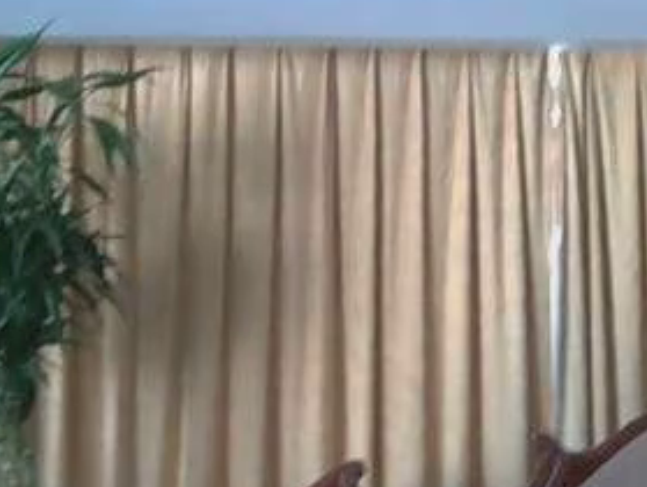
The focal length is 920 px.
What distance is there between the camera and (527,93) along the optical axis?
10.936 ft

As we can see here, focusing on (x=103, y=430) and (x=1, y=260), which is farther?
(x=103, y=430)

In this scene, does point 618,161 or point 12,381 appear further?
point 618,161

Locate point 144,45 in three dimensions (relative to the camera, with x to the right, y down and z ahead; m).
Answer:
(-0.640, -0.712, 3.433)

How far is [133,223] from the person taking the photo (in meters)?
3.31

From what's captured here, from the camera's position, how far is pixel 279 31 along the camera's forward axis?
3275mm

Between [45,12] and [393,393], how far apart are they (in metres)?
1.74

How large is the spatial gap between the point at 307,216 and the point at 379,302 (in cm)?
40.0

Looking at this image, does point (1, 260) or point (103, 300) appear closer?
point (1, 260)

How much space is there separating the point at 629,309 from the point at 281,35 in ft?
5.18

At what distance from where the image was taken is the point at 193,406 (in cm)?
319.7

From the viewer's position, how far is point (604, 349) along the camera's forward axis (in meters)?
3.21

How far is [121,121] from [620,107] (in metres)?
1.81

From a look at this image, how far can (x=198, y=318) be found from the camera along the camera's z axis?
10.652ft

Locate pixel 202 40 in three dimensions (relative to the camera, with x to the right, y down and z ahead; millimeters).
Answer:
(-424, -719, 3377)

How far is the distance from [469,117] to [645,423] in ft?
4.24

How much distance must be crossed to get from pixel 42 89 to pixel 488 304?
1.60 meters

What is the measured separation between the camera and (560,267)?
321.6cm

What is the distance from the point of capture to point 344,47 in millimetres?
3405

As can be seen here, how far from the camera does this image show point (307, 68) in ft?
11.13

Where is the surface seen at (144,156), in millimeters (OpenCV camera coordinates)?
(-629, -303, 3340)
